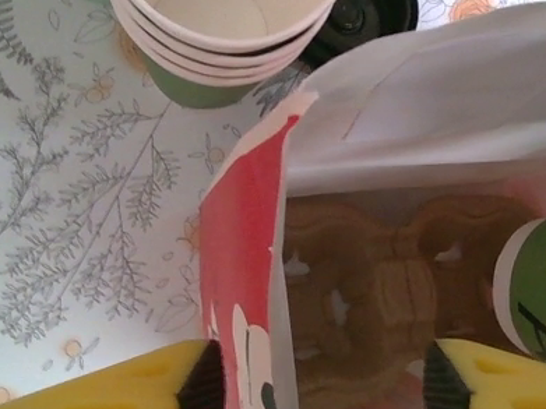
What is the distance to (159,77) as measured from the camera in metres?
0.285

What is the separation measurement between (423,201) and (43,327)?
0.723 feet

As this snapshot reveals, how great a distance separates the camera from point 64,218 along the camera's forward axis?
12.34 inches

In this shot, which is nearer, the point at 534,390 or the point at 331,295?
the point at 534,390

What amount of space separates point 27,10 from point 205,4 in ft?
0.370

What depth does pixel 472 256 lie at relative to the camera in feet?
0.968

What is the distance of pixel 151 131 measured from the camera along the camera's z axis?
1.066 ft

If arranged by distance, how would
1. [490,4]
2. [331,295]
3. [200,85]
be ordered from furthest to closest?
[490,4] → [331,295] → [200,85]

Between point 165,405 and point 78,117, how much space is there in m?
0.275

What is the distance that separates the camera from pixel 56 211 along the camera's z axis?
31.3cm

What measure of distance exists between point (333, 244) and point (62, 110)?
172 mm

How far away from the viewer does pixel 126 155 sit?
1.055 ft

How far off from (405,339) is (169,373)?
0.230 meters

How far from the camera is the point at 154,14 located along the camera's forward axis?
17.3 cm

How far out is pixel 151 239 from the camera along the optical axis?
321 millimetres

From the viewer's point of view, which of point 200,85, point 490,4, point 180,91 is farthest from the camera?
point 490,4

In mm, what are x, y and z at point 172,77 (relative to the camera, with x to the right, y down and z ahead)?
(-48, -61, 260)

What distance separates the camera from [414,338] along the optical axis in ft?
0.951

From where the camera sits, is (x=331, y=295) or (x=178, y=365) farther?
(x=331, y=295)

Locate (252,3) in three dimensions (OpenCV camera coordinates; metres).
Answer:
(-0.011, -0.107, 0.283)

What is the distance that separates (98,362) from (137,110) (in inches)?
5.63

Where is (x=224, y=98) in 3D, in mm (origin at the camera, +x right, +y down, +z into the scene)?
(-26, -57, 291)

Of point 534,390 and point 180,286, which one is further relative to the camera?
point 180,286
